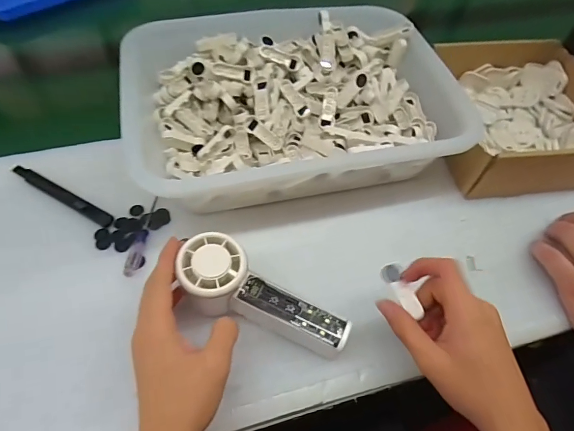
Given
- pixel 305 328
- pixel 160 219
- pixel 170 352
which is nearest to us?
pixel 170 352

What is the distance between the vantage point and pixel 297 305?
31.8cm

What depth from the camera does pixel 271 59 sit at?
0.46m

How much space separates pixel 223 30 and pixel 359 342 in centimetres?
39.9

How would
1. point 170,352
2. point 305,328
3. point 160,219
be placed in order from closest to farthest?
point 170,352 < point 305,328 < point 160,219

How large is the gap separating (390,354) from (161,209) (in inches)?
10.54

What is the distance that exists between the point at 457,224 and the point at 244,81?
0.29 meters

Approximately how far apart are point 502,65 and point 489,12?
0.57 meters

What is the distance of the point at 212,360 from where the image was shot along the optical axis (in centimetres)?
26.9

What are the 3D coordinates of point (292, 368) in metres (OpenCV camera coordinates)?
(0.004, 0.129, 0.323)

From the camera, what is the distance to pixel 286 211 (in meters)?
0.44

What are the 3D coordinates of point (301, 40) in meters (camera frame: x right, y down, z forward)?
(0.018, -0.223, 0.497)

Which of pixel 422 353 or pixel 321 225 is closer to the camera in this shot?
pixel 422 353

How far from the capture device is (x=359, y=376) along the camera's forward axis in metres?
0.32

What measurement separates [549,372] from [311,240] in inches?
12.00

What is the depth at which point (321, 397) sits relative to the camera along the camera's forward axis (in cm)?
31.6

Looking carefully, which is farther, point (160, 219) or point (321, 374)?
point (160, 219)

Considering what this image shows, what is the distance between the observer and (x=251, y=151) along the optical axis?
43.2 cm

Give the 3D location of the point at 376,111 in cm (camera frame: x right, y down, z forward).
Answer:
(10.3, -11.9, 44.6)

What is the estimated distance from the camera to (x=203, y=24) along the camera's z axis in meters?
0.47

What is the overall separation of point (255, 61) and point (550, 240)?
1.226 ft

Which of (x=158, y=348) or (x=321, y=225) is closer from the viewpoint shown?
(x=158, y=348)

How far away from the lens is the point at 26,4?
613 mm
